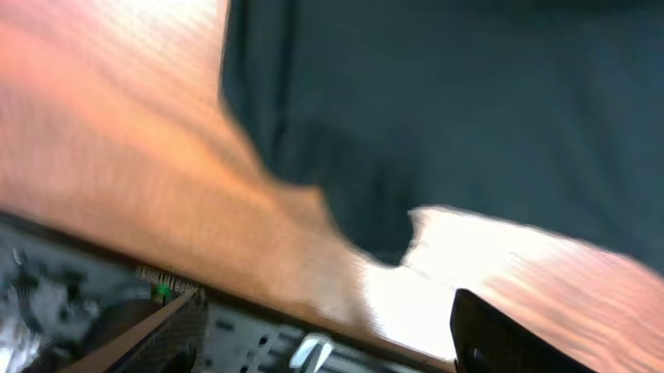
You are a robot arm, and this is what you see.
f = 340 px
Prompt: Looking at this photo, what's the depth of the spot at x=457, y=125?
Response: 26.0 cm

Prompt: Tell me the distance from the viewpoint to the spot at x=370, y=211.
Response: 27.5 cm

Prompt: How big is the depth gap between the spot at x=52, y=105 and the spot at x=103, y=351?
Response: 15.4 cm

